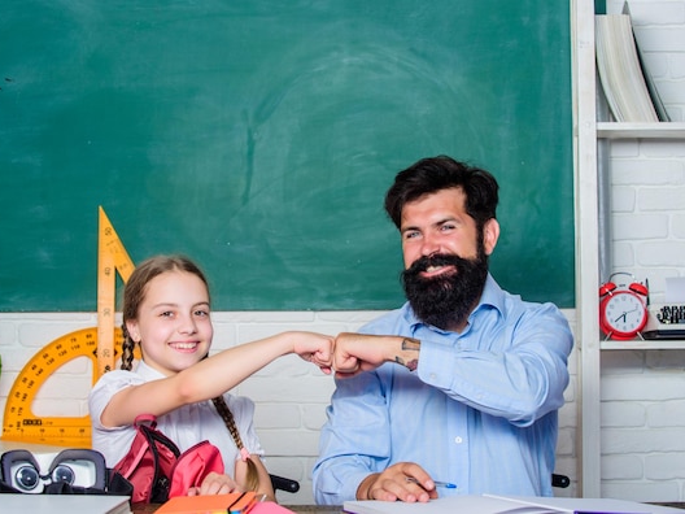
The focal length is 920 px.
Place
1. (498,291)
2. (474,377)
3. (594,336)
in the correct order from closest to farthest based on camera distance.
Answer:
(474,377), (498,291), (594,336)

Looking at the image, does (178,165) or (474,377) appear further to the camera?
(178,165)

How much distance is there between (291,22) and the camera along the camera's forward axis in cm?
287

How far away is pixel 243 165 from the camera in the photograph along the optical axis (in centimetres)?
284

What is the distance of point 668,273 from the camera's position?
283cm

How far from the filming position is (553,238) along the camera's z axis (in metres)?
2.81

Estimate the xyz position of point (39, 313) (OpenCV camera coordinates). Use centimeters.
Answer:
(-94, 17, 283)

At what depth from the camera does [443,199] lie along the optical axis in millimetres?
2138

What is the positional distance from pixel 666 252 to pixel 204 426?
158 cm

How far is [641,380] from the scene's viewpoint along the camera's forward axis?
2825 mm

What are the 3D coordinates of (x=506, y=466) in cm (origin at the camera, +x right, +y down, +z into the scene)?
(34, 44, 194)

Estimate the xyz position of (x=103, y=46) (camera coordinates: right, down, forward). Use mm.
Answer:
(-755, -665, 2886)

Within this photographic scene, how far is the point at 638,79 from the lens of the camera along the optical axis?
2733mm

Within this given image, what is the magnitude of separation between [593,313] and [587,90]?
0.66 m

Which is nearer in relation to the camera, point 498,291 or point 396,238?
point 498,291

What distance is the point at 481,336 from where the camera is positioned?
210 cm

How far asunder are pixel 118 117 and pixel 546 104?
4.36 ft

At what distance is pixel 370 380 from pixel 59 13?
166 cm

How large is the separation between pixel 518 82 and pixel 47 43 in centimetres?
148

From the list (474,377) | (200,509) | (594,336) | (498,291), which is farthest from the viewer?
(594,336)

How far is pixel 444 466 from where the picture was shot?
77.8 inches

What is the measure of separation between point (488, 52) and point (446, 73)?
0.48 feet

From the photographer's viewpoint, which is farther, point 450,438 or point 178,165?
point 178,165
